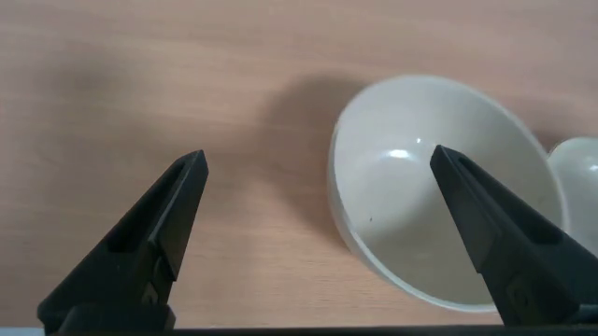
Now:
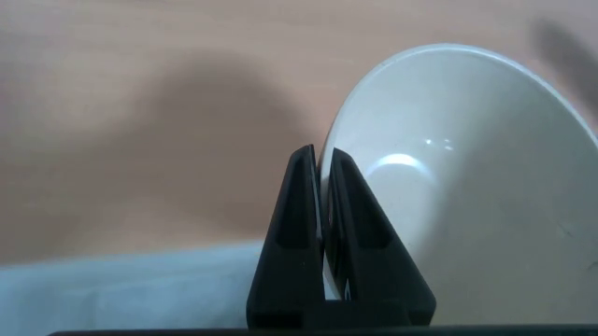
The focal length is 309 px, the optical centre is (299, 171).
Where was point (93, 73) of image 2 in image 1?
[162, 120]
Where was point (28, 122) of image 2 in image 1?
[93, 173]
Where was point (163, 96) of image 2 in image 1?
[228, 148]
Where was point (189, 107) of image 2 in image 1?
[254, 162]
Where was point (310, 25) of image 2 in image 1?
[398, 67]
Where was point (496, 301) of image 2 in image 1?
out of view
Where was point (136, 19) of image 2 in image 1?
[213, 61]
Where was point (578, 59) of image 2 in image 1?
out of view
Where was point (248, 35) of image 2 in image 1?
[326, 79]
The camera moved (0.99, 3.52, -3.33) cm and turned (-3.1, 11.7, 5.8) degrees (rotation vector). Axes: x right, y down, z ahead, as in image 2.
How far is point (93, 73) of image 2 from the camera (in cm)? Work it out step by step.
Same point in image 1: (162, 120)
Lens distortion: small
Without the rotation = (162, 120) rotated by (3.1, -11.7, -5.8) degrees = (70, 115)
Disparity in y = 115 - 73 = 42 px
Pixels from centre = 115 - 171 = -56 px
Depth = (focal length * move down - pixels from centre * move ahead) / disparity = (309 * 3.52 - (-56) * (-3.33)) / 42 = (1087.68 - 186.48) / 42 = 901.2 / 42 = 21.5 cm
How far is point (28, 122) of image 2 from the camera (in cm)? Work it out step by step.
Same point in image 1: (93, 173)
Lens distortion: small
Without the rotation = (93, 173) rotated by (3.1, -11.7, -5.8) degrees = (-13, 183)
Disparity in y = 183 - 122 = 61 px
Pixels from centre = 183 - 171 = 12 px
Depth = (focal length * move down - pixels from centre * move ahead) / disparity = (309 * 3.52 - 12 * (-3.33)) / 61 = (1087.68 - (-39.96)) / 61 = 1127.64 / 61 = 18.5 cm
